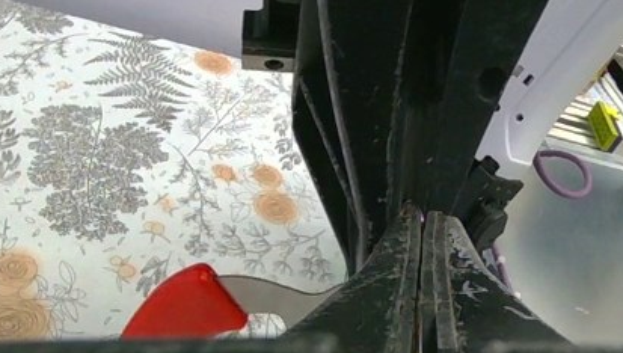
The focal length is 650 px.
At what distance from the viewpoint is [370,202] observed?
0.524ft

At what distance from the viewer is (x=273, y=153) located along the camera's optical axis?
2.100 feet

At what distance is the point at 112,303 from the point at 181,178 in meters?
0.140

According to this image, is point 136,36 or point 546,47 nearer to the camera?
point 546,47

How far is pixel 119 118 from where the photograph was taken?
0.607 m

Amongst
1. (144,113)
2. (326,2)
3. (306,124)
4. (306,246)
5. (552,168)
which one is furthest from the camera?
(552,168)

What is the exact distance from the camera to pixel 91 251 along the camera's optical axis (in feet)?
1.609

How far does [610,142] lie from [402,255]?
882mm

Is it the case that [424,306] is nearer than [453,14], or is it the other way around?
[424,306]

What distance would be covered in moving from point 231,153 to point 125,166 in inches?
3.76

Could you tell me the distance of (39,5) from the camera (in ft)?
2.362

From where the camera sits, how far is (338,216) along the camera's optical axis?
0.195m

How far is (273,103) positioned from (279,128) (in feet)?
0.139

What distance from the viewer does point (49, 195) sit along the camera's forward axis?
20.35 inches

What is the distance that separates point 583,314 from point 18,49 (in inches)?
22.75

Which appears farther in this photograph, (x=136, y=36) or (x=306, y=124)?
(x=136, y=36)

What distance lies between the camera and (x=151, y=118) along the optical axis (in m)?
0.621

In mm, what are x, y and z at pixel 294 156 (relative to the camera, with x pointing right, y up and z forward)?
(-14, 20, 645)

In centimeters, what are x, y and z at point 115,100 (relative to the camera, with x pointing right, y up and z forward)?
(-17.1, 6.9, 62.1)

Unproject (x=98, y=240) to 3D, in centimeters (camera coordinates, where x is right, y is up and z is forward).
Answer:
(-14.7, -4.5, 50.0)

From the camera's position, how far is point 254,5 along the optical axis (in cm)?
73.6

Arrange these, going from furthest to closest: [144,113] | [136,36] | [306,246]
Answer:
[136,36] → [144,113] → [306,246]

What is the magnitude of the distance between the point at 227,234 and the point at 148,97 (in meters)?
0.179
